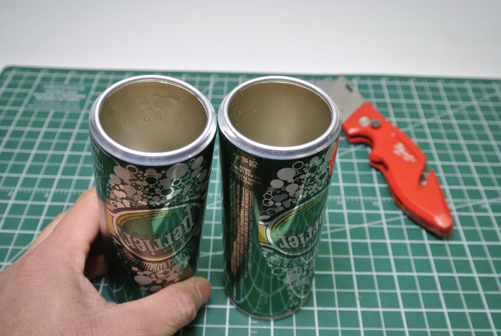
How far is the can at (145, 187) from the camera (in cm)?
28.0
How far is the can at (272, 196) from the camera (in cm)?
28.4
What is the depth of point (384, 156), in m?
0.402
